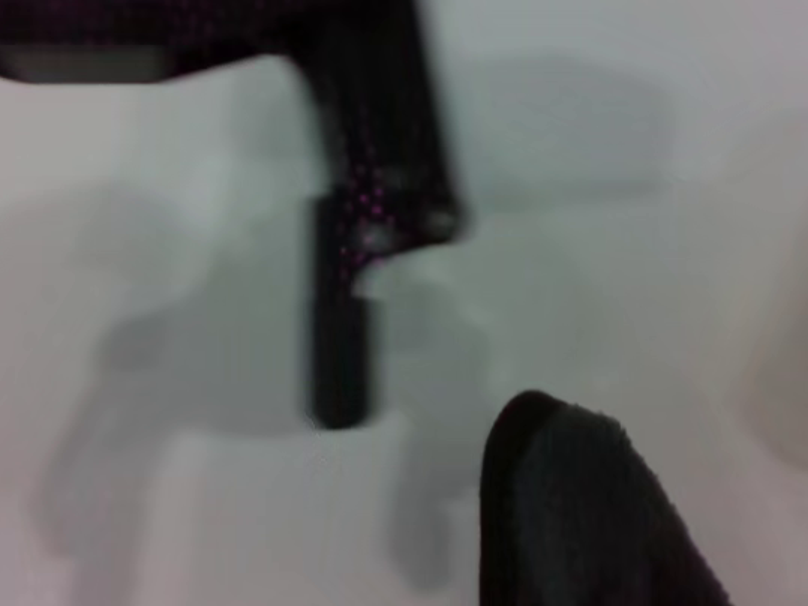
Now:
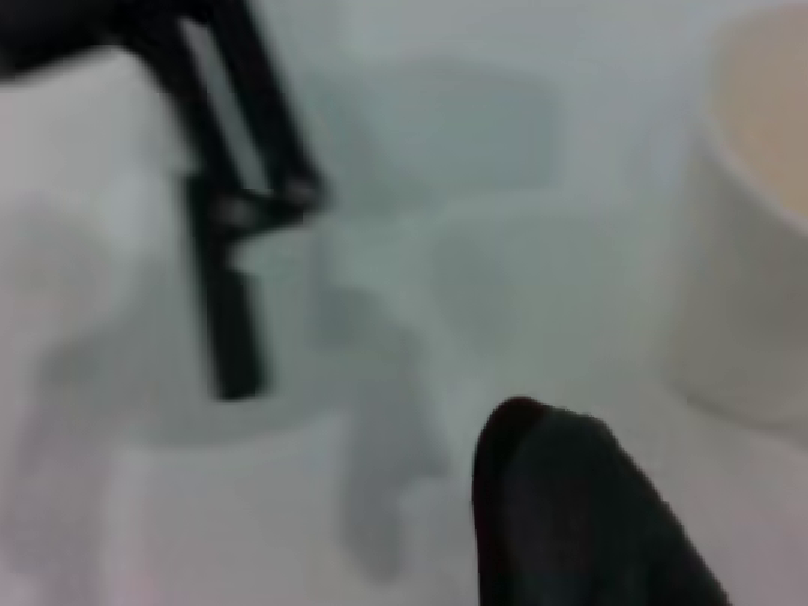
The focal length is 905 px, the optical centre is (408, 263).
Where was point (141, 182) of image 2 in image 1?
[218, 161]
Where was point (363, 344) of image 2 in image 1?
[436, 344]
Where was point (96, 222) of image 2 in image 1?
[172, 200]
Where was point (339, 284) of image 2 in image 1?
[414, 280]
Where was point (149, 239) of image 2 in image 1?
[224, 220]
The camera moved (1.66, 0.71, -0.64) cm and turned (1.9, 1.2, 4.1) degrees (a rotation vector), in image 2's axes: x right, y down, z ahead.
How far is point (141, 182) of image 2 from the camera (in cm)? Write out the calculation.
Match in image 1: (218, 161)
Lens distortion: small
Without the rotation = (218, 161) rotated by (-1.9, -1.2, -4.1) degrees = (193, 205)
Shift in x = 193 − 141 = 52 px
Pixels from centre = 193 − 408 = -215 px
Depth = (focal length × move right − pixels from centre × move ahead) ÷ shift = (905 × 1.66 − (-215) × (-0.64)) ÷ 52 = (1502.3 − 137.6) ÷ 52 = 1364.7 ÷ 52 = 26.2 cm
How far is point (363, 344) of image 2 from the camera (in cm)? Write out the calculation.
Match in image 1: (436, 344)
Lens distortion: small
Without the rotation = (436, 344) rotated by (-1.9, -1.2, -4.1) degrees = (424, 373)
Shift in x = 424 − 363 = 61 px
Pixels from centre = 424 − 408 = 16 px
Depth = (focal length × move right − pixels from centre × move ahead) ÷ shift = (905 × 1.66 − 16 × (-0.64)) ÷ 61 = (1502.3 − (-10.24)) ÷ 61 = 1512.54 ÷ 61 = 24.8 cm
